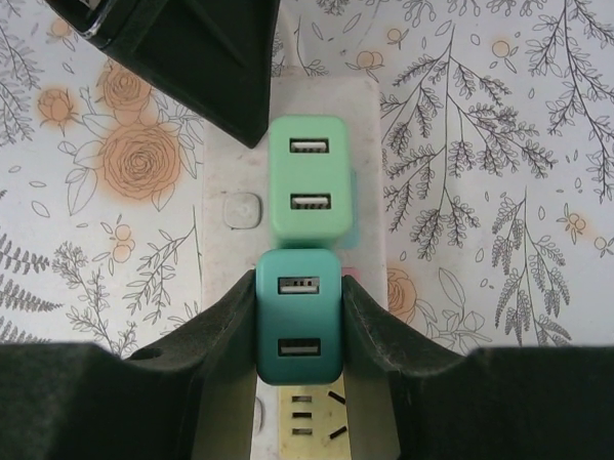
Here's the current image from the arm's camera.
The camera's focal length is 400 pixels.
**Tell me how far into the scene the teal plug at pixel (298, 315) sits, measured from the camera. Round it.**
12 cm

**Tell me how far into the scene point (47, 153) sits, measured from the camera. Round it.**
21 cm

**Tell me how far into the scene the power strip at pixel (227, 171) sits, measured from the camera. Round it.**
17 cm

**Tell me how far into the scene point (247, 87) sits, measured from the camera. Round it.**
15 cm

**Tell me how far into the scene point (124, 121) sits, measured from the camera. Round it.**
21 cm

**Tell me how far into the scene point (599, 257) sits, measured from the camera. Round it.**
19 cm

